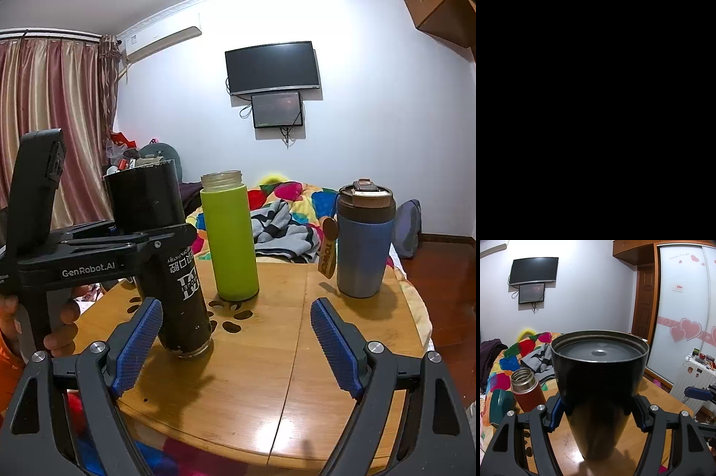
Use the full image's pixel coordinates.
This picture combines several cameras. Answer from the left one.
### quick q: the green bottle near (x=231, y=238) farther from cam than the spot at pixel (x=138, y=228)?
Yes

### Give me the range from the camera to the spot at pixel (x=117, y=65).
171.4 centimetres

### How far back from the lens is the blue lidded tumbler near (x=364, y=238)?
24.5 centimetres

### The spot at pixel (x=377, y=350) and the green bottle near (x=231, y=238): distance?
23.6 centimetres

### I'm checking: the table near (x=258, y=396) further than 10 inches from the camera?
No

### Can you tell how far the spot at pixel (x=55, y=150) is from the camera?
11.4 centimetres

